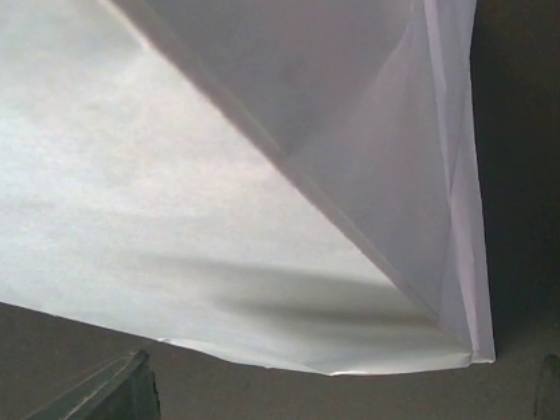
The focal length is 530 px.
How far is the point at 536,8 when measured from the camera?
25.6 centimetres

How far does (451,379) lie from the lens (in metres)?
0.23

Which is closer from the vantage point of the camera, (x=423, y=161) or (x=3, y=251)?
(x=423, y=161)

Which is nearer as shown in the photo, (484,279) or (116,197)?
(116,197)

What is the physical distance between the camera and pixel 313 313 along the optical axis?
107 mm

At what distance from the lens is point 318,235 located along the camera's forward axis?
61 mm

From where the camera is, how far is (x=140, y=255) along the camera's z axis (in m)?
0.09

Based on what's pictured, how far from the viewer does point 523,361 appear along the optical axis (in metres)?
0.21

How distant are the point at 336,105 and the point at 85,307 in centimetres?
11.6

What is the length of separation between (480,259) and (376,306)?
0.15 m

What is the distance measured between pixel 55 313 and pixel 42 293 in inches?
1.02

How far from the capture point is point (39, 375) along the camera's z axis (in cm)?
36.7

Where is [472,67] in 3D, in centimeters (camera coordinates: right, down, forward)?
(10.1, -7.5, 26.6)

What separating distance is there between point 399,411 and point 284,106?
22.1cm

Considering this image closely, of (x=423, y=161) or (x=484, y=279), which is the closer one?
(x=423, y=161)

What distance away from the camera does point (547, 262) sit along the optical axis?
21.9cm

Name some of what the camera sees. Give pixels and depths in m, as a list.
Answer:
- white bag (177, 145): 0.046 m

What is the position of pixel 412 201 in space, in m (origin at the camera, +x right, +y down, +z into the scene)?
(0.019, -0.001, 0.075)
